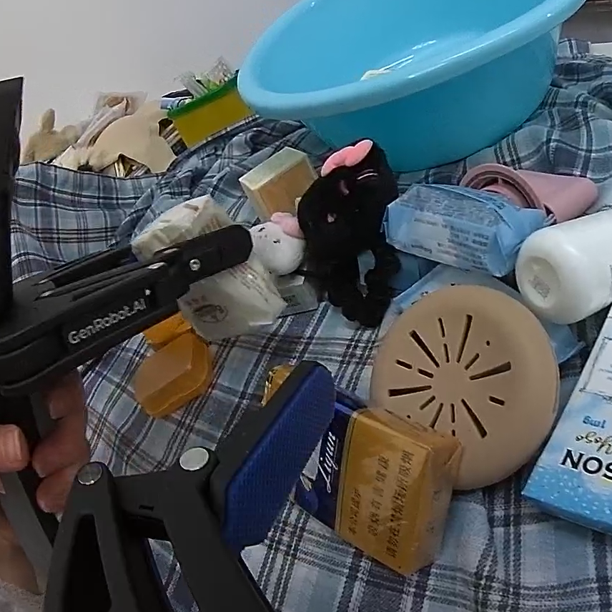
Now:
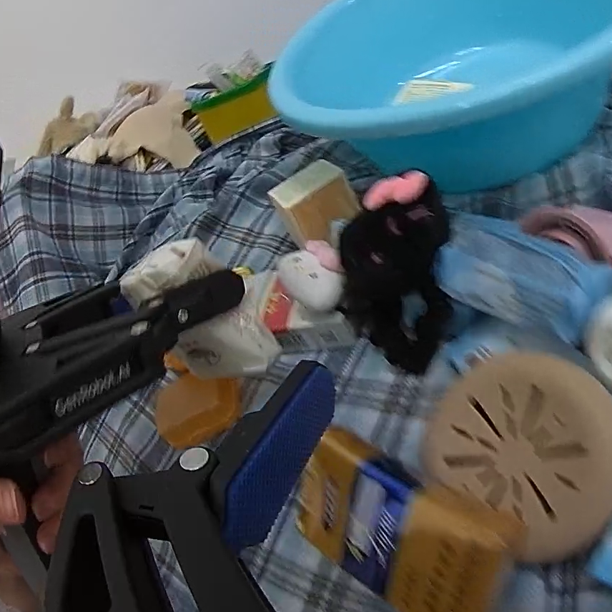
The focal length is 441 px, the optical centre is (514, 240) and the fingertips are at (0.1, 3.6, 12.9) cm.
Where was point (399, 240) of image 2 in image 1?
[348, 199]
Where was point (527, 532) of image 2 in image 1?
[462, 451]
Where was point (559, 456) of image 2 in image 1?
[488, 375]
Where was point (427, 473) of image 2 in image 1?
[373, 402]
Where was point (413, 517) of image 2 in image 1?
[356, 436]
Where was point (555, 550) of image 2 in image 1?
[488, 470]
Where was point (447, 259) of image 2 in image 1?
[393, 214]
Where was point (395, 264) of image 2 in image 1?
[345, 222]
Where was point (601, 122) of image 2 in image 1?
[549, 100]
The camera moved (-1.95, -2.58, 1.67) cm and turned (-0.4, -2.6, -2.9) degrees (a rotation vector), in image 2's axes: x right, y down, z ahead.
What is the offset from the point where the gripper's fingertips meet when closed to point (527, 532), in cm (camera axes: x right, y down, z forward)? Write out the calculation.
Same point in image 1: (462, 451)
Lens distortion: too large to triangulate
Depth: about 12.4 cm
Right of the camera: about 0.4 cm
Down from the camera: about 9.8 cm
From the fingertips = (right, down, depth) - fingertips = (0.4, 9.8, 12.4) - (0.1, 3.6, 12.9) = (0.3, 6.2, -0.5) cm
Between the fingers? no
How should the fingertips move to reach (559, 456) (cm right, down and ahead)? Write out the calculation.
Same point in image 1: (488, 375)
Lens distortion: too large to triangulate
Depth: about 13.7 cm
Right of the camera: about 1.5 cm
Down from the camera: about 7.4 cm
From the fingertips = (right, down, depth) - fingertips = (1.5, 7.4, 13.7) - (0.1, 3.6, 12.9) = (1.4, 3.8, 0.8) cm
Between the fingers? no
